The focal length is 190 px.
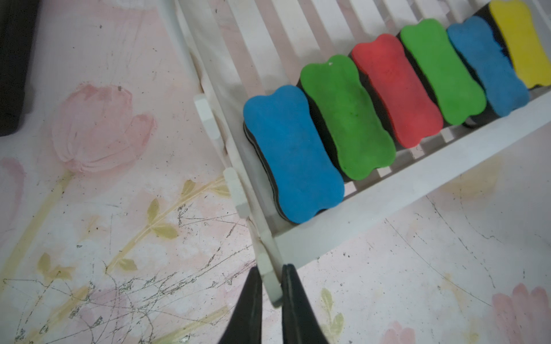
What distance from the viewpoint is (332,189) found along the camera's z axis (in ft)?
0.335

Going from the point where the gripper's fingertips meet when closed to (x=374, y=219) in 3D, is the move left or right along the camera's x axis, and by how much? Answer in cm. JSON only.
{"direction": "right", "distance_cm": 6.1}

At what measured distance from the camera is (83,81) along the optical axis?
0.240 meters

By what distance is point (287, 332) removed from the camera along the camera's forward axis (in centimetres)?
6.3

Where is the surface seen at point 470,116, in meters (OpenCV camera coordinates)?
(0.136, -0.033, 0.132)

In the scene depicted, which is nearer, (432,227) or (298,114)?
(298,114)

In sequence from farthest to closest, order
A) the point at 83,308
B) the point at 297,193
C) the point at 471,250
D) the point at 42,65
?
the point at 471,250, the point at 42,65, the point at 83,308, the point at 297,193

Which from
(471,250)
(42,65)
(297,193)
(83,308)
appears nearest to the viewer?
(297,193)

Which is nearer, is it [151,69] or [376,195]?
[376,195]

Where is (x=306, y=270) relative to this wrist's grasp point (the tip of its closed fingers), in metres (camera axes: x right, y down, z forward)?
(0.043, 0.070, 0.147)

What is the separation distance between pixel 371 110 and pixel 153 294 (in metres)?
0.270

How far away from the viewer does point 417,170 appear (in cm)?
12.3

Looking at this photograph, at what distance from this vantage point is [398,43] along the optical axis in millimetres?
120

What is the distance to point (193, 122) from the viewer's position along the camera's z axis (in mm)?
252

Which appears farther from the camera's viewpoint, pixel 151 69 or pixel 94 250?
pixel 151 69

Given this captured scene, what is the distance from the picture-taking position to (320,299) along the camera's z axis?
0.784ft

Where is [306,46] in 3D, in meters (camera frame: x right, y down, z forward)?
(0.024, -0.078, 0.133)

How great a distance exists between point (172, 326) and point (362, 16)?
1.082 feet

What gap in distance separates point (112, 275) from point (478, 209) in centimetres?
49.8

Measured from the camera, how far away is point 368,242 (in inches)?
10.23

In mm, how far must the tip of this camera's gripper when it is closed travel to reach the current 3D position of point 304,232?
27

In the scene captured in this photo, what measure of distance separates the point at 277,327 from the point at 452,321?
0.238 meters

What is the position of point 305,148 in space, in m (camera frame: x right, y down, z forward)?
(0.018, -0.009, 0.103)

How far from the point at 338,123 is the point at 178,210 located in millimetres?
208

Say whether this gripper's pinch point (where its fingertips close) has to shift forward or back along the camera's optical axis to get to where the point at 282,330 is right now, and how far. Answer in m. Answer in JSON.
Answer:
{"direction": "back", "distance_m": 0.021}

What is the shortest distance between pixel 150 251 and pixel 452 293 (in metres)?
0.395

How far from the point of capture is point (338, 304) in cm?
24.1
